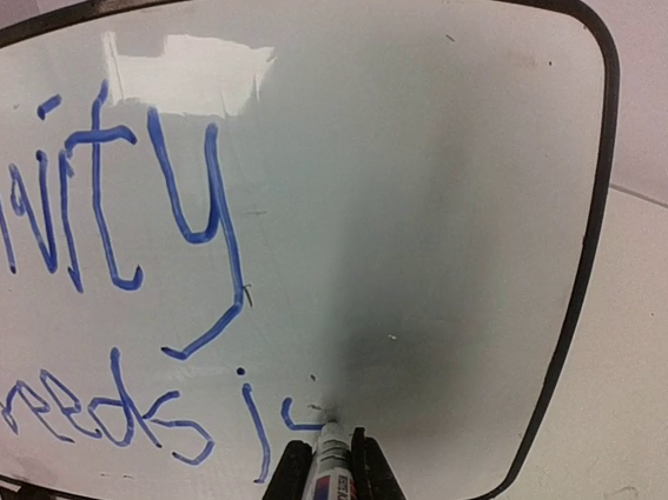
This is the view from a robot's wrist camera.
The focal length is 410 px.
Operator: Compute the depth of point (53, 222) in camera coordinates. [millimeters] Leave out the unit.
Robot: 108
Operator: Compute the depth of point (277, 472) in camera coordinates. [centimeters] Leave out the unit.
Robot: 7.6
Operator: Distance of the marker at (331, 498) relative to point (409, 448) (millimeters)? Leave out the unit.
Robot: 97
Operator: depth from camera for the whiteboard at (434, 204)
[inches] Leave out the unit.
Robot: 4.3
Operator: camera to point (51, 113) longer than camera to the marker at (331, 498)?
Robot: yes
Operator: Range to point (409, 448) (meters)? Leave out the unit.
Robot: 0.149
